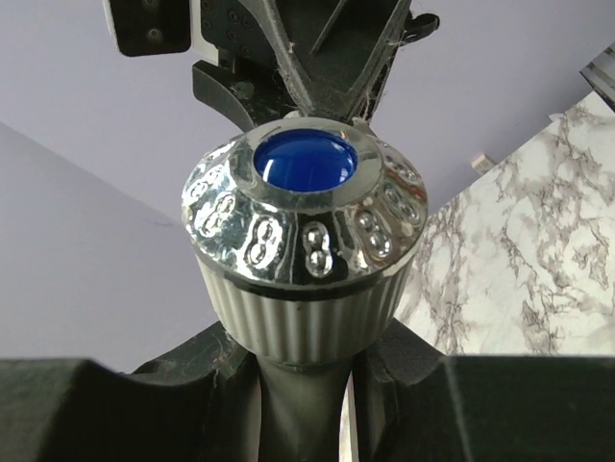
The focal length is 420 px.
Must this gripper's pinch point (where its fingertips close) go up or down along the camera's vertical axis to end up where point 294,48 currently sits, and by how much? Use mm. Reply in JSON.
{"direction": "up", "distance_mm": 87}

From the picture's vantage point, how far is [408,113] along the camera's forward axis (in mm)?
738

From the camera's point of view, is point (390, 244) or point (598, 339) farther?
point (598, 339)

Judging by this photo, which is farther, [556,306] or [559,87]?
[559,87]

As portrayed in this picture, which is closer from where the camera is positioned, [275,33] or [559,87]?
[275,33]

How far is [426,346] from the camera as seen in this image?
0.280ft

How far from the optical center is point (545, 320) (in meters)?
0.47

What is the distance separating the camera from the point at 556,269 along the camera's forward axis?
1.636 ft

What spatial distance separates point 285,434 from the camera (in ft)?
0.31

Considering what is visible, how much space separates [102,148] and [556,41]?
33.54 inches

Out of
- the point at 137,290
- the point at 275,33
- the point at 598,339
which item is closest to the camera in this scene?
the point at 275,33

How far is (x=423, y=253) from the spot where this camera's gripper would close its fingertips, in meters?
0.65

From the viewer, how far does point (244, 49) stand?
220mm

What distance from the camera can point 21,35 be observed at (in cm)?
73.7

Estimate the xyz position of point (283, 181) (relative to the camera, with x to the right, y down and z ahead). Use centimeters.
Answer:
(-0.3, -0.7, 6.1)

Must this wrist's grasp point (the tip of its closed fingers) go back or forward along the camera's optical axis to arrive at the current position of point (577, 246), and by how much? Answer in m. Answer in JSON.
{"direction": "forward", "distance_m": 0.341}

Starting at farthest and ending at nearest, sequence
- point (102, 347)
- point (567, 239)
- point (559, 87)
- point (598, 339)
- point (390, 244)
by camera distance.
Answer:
point (102, 347), point (559, 87), point (567, 239), point (598, 339), point (390, 244)

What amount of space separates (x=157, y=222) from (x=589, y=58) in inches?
34.32

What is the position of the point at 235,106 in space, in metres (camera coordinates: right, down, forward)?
(-0.037, -0.064, 0.217)

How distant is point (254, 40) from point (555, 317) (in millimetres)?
449

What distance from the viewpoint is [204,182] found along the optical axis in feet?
0.21

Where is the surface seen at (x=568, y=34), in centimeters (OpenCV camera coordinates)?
(41.0, -30.9, 62.4)

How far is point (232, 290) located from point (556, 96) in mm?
798

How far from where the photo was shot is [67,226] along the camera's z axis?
2.679 feet

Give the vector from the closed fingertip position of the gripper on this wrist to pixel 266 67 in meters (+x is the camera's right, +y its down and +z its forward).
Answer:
(-0.025, -0.108, 0.078)

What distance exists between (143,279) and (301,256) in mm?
852

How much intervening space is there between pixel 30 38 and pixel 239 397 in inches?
34.67
